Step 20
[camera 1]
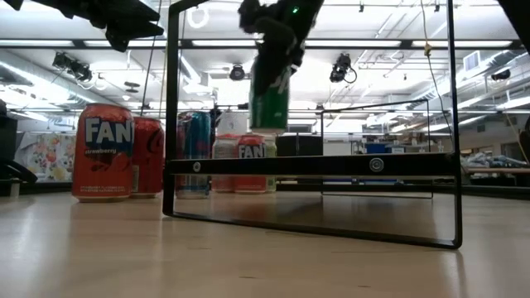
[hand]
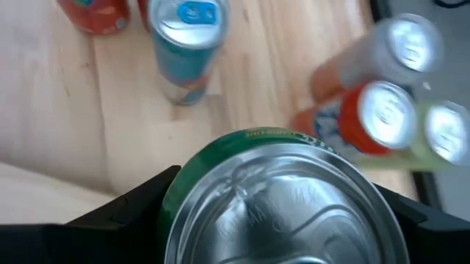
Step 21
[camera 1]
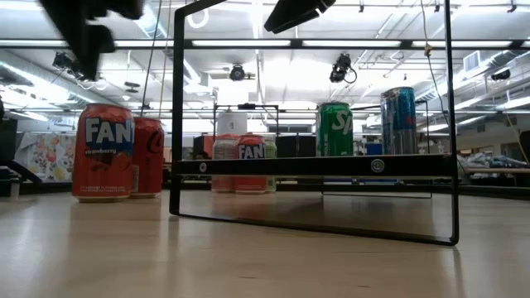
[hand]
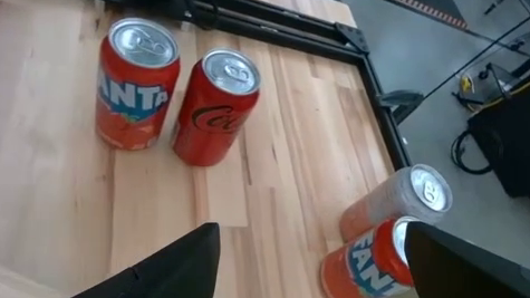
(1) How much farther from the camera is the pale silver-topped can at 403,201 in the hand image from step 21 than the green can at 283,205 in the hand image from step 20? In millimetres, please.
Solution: 306 mm
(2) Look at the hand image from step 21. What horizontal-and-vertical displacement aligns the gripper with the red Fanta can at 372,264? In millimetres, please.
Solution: 68 mm to the right, 131 mm down
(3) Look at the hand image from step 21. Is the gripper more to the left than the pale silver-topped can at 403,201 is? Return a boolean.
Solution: True
